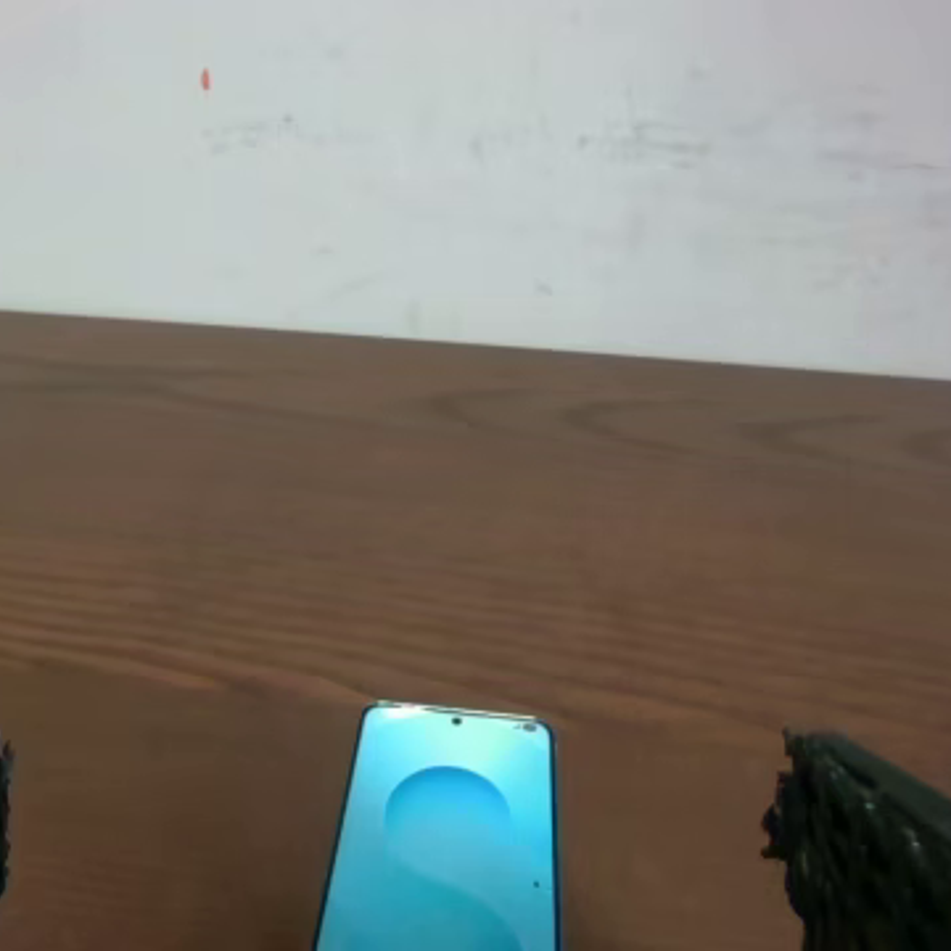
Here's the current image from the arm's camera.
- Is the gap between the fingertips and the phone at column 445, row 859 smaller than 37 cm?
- yes
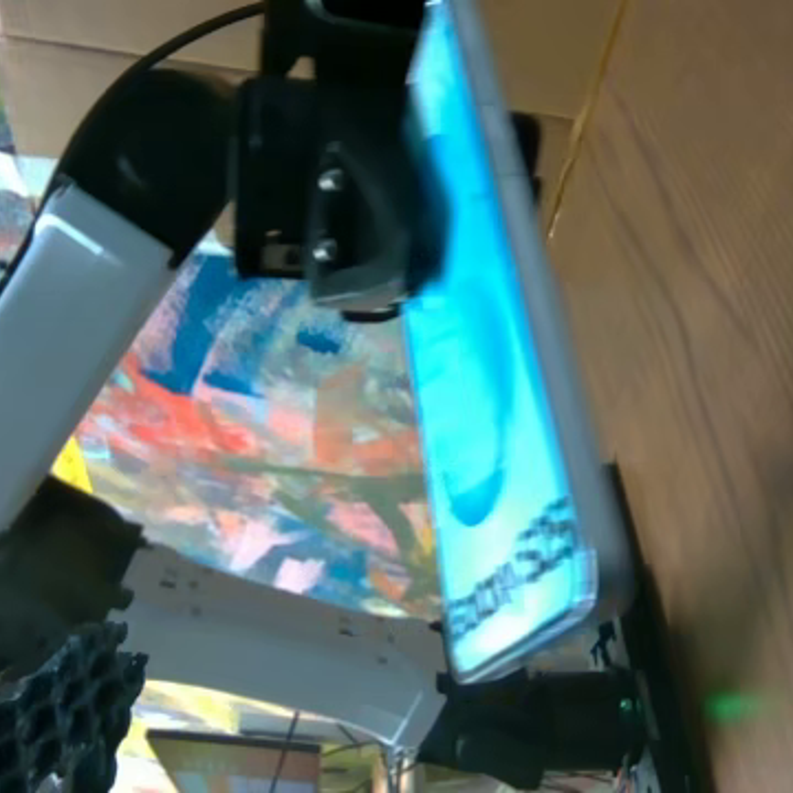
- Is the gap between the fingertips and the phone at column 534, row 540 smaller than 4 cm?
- yes
